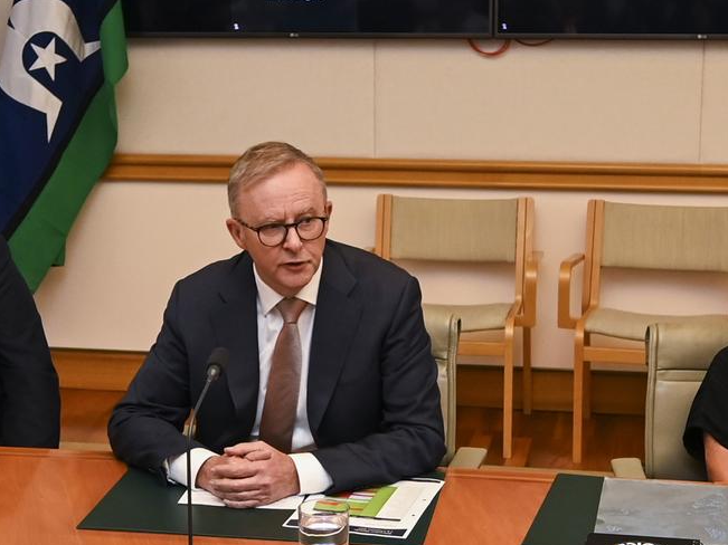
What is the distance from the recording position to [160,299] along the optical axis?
582 cm

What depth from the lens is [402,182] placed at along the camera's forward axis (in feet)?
18.3

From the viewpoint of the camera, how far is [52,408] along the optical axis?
11.2 ft

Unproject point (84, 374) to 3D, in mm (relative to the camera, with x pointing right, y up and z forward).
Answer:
(-1224, -448, 5929)

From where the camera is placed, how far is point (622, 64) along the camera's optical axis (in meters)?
5.38

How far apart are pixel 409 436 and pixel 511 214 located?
275cm

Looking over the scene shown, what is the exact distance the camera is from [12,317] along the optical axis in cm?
339

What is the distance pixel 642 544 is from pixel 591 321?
9.09 ft

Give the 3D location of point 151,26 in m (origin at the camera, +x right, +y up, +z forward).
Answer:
(-0.86, 1.00, 5.54)

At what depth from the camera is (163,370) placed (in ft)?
9.70

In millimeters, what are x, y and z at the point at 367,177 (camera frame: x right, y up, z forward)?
(12, 388, 5592)

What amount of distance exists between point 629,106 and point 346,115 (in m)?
1.11

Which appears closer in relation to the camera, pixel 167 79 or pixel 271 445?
pixel 271 445

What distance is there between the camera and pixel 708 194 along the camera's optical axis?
542cm

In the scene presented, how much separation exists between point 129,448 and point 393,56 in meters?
3.04

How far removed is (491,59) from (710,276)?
1207 mm

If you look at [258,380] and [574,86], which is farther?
[574,86]

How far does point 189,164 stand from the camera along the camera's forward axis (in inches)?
222

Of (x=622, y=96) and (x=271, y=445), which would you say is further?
(x=622, y=96)

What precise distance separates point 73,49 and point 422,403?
3074 millimetres

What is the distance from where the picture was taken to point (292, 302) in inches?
116
